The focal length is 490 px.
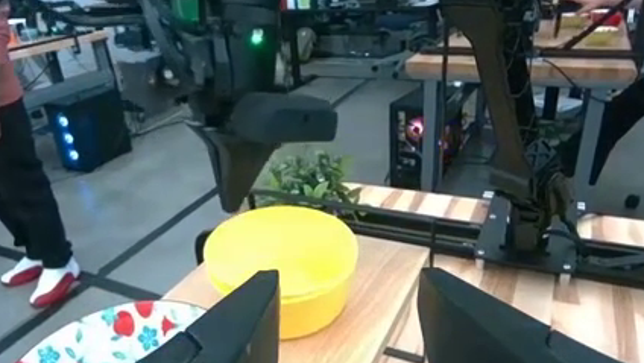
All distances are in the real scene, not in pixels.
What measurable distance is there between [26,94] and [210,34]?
3419 mm

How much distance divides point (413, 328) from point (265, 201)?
0.870ft

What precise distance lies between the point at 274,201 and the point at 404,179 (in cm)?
210.3

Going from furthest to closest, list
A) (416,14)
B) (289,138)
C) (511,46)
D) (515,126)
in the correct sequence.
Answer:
(416,14)
(515,126)
(511,46)
(289,138)

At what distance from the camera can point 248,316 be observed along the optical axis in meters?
0.078

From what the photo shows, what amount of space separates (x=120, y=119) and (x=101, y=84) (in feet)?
0.851

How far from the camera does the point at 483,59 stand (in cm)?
52.0

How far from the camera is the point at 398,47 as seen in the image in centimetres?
468.8

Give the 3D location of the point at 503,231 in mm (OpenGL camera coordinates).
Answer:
(262, -73, -714)

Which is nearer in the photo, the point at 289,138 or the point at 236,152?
the point at 289,138

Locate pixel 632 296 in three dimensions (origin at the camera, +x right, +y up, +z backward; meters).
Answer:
(0.384, -0.143, -0.607)

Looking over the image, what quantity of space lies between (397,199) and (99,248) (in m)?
1.974

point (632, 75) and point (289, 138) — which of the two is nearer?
point (289, 138)

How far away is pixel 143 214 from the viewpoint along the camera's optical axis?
8.702 feet

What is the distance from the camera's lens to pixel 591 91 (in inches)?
70.26

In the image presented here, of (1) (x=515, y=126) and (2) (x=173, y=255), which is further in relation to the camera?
(2) (x=173, y=255)

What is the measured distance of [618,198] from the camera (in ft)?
7.675

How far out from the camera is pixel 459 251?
0.709m

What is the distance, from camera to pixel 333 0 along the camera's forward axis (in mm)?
4392

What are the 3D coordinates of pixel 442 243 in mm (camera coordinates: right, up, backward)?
(177, -92, -724)

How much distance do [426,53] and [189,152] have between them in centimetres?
198.5

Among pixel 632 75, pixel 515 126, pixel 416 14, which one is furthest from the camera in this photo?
pixel 416 14

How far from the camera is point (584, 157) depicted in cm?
187.7
